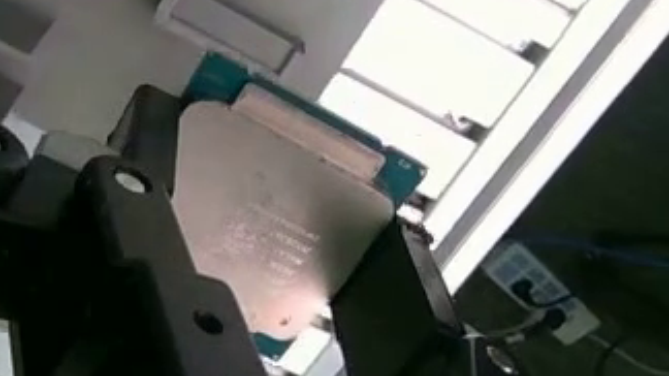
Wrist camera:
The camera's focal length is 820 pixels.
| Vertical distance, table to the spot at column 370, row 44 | 0 centimetres |
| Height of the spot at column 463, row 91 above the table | 0 centimetres |
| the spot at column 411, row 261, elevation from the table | 20 centimetres |
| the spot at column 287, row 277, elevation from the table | 19 centimetres |
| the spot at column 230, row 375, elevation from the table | 26 centimetres |
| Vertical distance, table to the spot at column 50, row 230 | 23 centimetres |
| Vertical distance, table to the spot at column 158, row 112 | 20 centimetres |
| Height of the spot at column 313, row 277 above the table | 19 centimetres |
